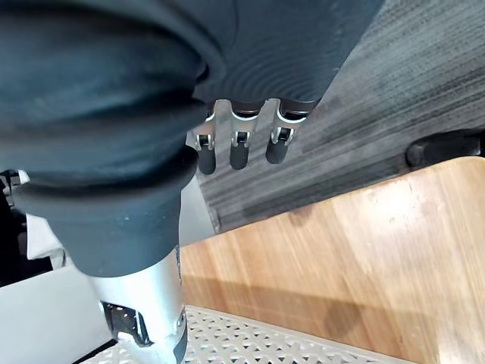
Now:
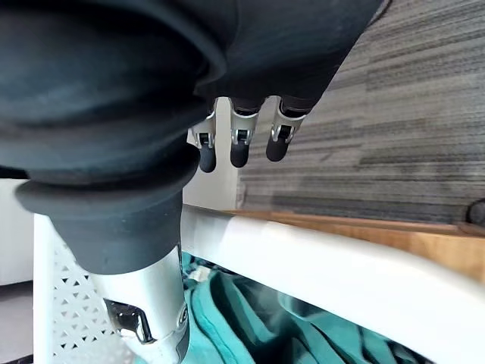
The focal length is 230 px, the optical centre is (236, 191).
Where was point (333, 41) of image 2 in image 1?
on the gripper
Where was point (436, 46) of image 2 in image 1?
hidden
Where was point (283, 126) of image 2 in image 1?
on the gripper
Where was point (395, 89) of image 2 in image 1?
hidden
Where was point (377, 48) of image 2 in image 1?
hidden
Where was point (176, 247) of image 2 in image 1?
on the gripper
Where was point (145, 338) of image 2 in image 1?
on the gripper
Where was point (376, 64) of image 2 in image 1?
hidden
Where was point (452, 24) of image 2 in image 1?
hidden
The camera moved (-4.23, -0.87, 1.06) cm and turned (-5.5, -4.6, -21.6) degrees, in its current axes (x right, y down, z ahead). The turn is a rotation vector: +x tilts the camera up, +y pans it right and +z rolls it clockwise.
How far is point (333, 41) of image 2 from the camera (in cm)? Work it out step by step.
Match in image 1: it moves with the camera, so can't triangulate
Depth ~ 6.4 cm
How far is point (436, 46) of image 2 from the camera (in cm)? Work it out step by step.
Match in image 1: hidden, so can't triangulate
Depth ~ 44.8 cm
